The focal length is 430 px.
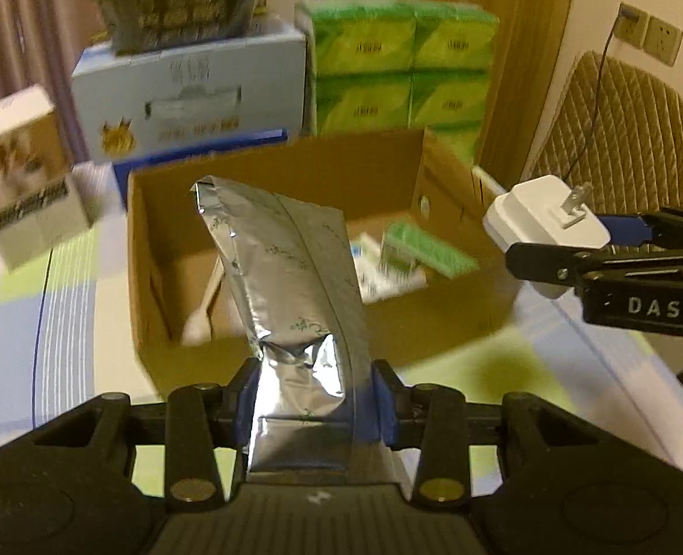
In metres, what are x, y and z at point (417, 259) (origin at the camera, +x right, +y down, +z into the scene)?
(0.074, -0.018, 0.410)

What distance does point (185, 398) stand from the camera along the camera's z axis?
0.092 m

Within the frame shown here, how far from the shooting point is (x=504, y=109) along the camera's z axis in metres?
0.933

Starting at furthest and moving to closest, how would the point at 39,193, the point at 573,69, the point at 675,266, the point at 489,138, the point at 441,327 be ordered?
the point at 489,138, the point at 573,69, the point at 39,193, the point at 441,327, the point at 675,266

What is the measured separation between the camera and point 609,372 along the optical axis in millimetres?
407

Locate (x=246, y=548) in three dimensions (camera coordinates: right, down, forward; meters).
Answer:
(-0.012, 0.037, 0.049)

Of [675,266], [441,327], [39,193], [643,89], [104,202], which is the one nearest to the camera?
[675,266]

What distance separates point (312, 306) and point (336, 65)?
41.9 centimetres

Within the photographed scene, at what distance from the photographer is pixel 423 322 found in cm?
34.7

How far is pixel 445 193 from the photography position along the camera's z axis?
0.468 meters

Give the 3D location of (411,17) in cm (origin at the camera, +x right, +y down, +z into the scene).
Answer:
(8.9, -31.6, 44.7)

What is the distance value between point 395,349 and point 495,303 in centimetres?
10.7

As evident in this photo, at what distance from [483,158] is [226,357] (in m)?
0.940

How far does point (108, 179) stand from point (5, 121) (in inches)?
9.07

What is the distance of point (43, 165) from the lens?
39.5cm

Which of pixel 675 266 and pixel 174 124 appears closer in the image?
pixel 675 266

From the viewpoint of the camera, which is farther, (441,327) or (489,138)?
(489,138)

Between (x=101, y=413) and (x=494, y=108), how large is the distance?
1.033 metres

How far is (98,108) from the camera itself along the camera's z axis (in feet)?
1.295

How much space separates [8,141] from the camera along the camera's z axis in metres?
0.343

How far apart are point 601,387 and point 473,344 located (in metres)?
0.160

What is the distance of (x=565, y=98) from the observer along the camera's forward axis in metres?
0.850

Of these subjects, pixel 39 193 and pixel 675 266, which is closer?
pixel 675 266
